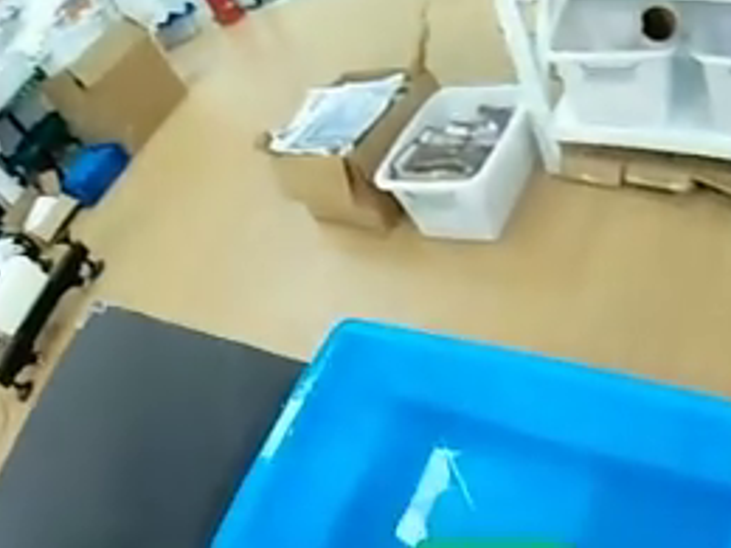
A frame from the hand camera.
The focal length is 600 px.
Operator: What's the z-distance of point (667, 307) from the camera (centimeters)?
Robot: 109.4 centimeters.
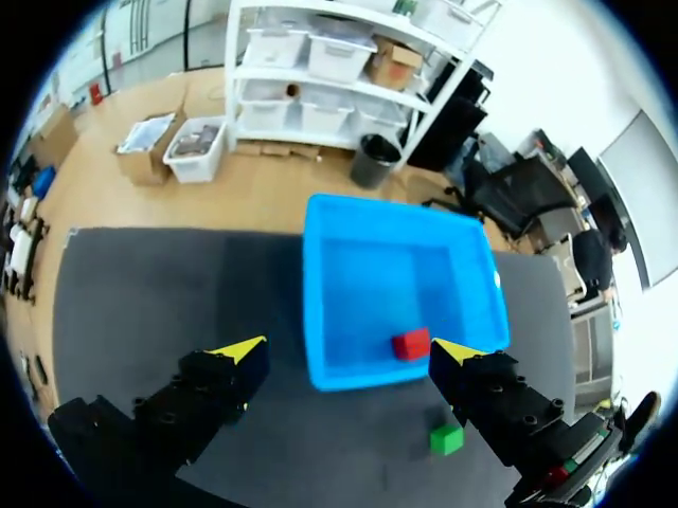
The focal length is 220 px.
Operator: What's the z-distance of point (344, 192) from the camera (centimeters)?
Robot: 127.1 centimeters.
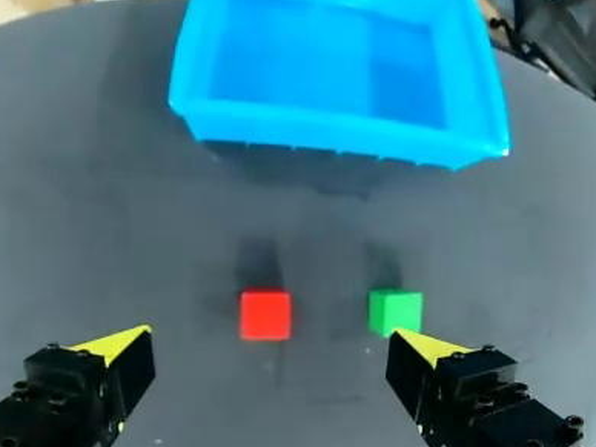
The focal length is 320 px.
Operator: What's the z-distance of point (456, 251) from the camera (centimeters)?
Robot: 25.6 centimeters.
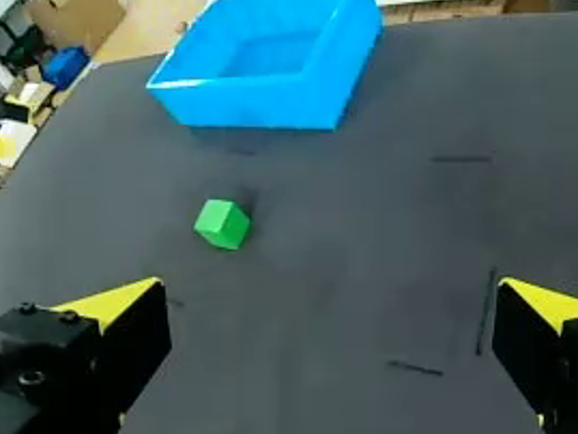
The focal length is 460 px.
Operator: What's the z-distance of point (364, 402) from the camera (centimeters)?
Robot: 26.7 centimeters.
